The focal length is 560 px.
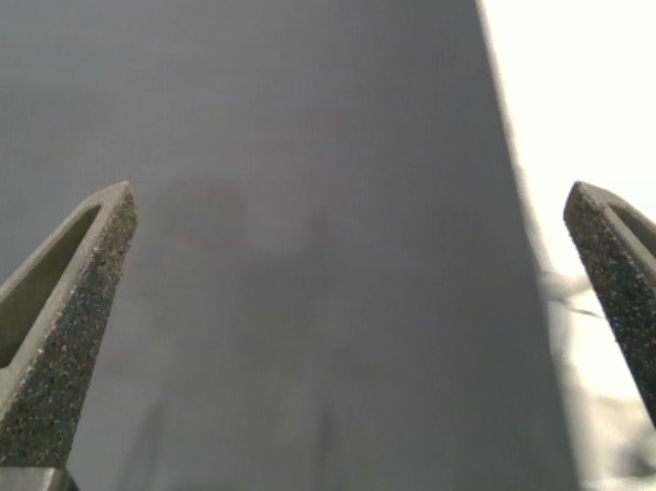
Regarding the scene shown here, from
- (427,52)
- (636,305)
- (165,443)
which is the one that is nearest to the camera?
(636,305)

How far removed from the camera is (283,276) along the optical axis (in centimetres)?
38.6

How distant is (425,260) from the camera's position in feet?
1.38

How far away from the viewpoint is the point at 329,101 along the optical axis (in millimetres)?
448

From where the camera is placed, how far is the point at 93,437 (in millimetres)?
318

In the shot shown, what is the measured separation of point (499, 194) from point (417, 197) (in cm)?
7.5

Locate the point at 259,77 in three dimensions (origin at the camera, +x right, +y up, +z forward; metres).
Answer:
(-0.055, 0.134, 0.437)

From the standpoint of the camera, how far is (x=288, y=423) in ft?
1.16

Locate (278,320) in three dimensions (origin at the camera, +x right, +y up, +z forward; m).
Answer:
(-0.034, -0.050, 0.374)

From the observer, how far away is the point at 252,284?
37.7cm

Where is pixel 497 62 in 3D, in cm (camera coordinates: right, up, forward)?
(15.7, 17.1, 51.8)

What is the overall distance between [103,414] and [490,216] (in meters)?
0.32

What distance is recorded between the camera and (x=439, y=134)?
468 millimetres

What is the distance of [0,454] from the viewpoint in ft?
0.23

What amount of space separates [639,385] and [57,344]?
0.10m

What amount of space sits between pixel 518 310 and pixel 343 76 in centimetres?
23.3

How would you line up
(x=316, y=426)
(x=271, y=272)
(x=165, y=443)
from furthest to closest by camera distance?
(x=271, y=272) → (x=316, y=426) → (x=165, y=443)

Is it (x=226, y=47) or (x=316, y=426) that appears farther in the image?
(x=226, y=47)

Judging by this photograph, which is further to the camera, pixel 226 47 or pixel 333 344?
pixel 226 47

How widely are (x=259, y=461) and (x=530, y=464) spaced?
7.29 inches

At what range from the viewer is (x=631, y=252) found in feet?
0.34

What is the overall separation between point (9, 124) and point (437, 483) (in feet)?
1.22
